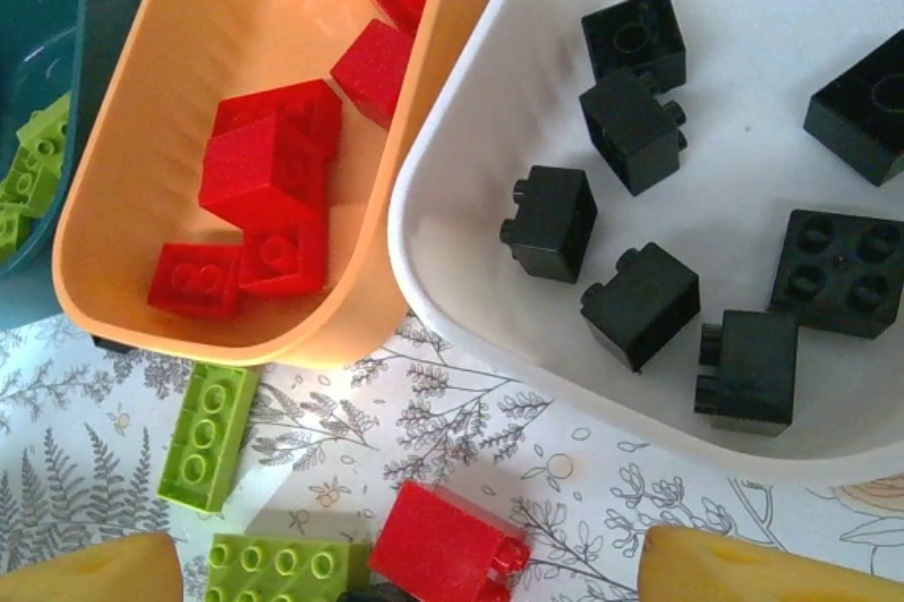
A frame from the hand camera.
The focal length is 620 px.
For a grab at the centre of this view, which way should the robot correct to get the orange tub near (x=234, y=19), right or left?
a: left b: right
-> a
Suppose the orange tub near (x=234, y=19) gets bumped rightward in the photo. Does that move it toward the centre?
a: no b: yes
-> b
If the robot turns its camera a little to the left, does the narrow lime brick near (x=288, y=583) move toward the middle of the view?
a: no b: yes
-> b
